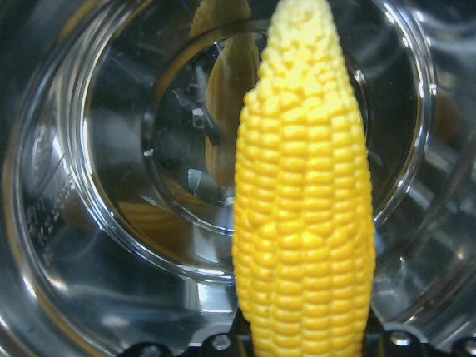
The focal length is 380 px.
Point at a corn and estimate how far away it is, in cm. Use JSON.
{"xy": [304, 254], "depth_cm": 10.7}
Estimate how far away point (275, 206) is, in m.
0.107
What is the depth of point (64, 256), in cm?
17.0
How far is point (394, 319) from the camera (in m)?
0.214
